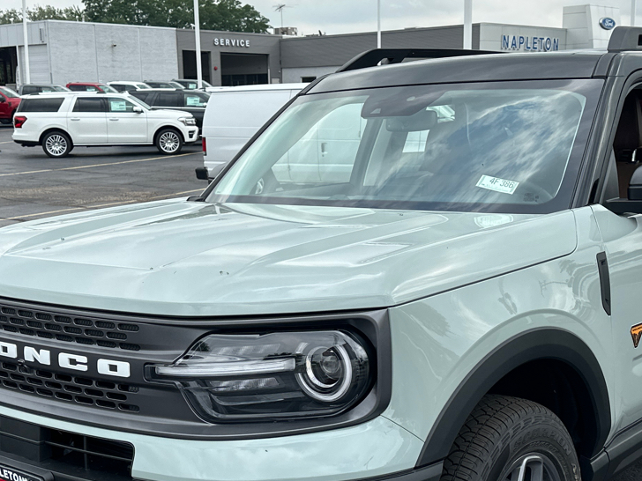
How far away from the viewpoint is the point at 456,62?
4.03m

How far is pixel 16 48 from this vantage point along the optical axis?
233ft

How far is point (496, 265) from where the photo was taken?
283cm

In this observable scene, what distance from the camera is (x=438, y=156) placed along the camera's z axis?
147 inches

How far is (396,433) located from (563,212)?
112cm

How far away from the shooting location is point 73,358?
269 cm

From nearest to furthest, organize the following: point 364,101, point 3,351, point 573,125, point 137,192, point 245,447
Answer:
1. point 245,447
2. point 3,351
3. point 573,125
4. point 364,101
5. point 137,192

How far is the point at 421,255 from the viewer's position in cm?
268

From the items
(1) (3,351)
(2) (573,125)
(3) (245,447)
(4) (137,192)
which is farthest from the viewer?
(4) (137,192)

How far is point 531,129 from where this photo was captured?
143 inches

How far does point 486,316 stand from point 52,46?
2712 inches

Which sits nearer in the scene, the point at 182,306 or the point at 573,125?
the point at 182,306

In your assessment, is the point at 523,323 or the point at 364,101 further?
the point at 364,101

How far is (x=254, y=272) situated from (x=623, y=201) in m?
1.47

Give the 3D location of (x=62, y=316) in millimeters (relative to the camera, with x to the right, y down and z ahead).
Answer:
(-711, 211, 2733)

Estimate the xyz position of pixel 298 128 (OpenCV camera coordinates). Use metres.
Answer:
(-0.10, -0.49, 4.37)

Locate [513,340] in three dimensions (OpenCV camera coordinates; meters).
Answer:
(0.55, 0.29, 2.80)

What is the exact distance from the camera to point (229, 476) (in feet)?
7.89

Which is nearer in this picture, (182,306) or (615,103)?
(182,306)

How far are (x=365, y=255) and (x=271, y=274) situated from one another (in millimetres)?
280

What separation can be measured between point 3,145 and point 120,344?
114 feet

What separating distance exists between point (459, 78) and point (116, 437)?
211cm

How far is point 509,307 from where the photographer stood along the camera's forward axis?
281 cm
